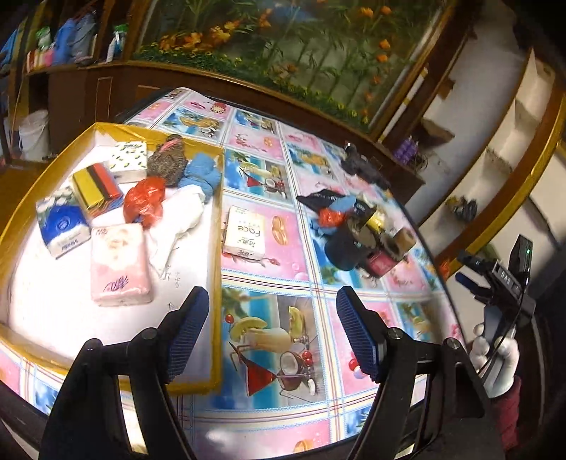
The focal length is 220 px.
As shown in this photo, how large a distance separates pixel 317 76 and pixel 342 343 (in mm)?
1444

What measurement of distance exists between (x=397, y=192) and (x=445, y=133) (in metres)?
0.696

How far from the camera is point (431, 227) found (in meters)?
1.232

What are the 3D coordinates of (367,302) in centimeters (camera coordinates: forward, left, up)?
(28.1, -13.7, -9.9)

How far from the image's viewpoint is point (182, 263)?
204 millimetres

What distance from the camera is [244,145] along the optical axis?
0.434 meters

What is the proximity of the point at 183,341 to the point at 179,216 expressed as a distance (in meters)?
0.155

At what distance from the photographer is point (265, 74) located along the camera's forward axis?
3.516 feet

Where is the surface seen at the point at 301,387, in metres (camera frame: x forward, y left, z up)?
(0.169, -0.028, -0.147)

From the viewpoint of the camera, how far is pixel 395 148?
1395 mm

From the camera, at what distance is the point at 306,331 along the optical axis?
21.5 cm

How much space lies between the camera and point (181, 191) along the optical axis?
225mm

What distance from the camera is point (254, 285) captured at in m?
0.228

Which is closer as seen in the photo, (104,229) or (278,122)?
(104,229)

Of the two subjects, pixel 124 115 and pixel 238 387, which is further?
pixel 124 115

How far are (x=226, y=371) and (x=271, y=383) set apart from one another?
0.138 feet

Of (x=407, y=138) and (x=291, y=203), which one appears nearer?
(x=291, y=203)
